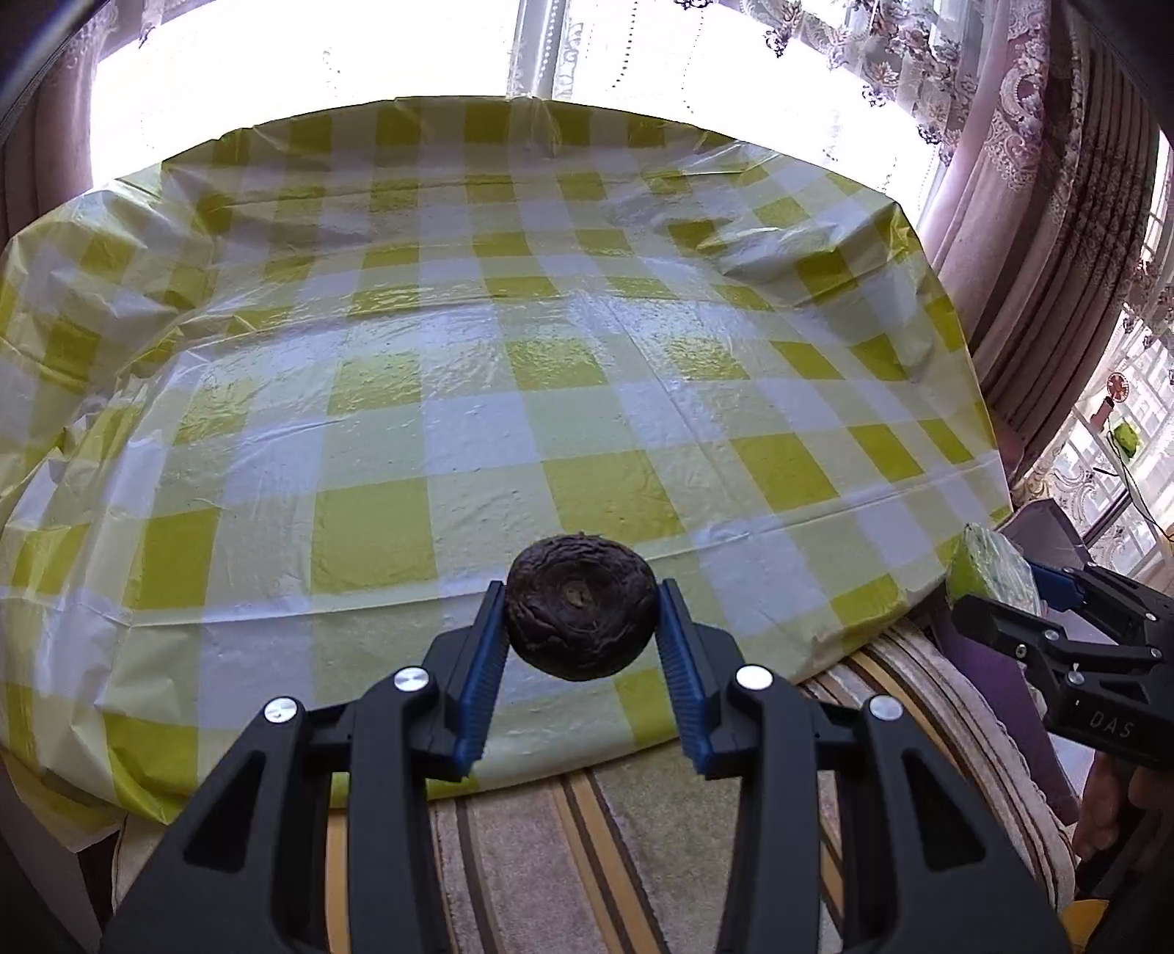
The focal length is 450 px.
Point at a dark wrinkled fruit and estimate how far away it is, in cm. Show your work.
Position in the image: (580, 597)
Opposite edges: (505, 607), (657, 607)
Size in the image = 657 - 505 = 152 px
True size ≈ 3.8 cm
Depth = focal length * true size / size in the image = 450 * 3.8 / 152 = 11.2 cm
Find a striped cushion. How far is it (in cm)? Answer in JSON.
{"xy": [605, 859], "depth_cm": 10.4}
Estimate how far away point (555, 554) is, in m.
0.118
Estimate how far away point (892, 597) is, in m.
0.198
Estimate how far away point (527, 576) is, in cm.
11.4
